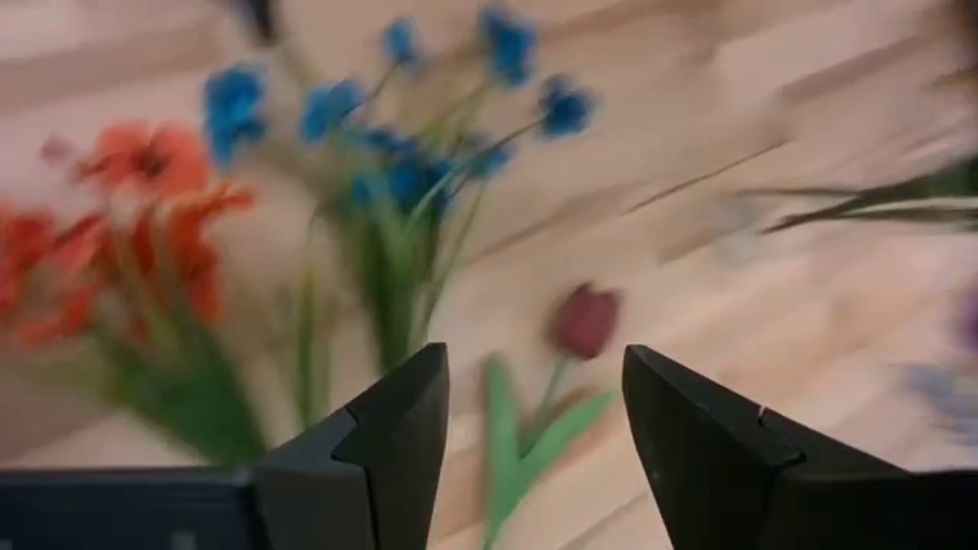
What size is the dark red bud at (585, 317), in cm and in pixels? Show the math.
Real size ~ 5.0 cm
Endpoints: (573, 354), (595, 289)
Size in the image = sqrt((595 - 573)**2 + (354 - 289)**2) = 69 px
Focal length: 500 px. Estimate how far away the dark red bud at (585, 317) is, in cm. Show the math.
Distance = focal length * real size / size in the image = 500 * 5.0 / 69 = 36.2 cm
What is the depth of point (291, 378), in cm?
28.2
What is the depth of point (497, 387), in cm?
33.6
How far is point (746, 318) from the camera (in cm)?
43.5
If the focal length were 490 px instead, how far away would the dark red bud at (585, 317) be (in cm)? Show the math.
Distance = focal length * real size / size in the image = 490 * 5.0 / 69 = 35.5 cm
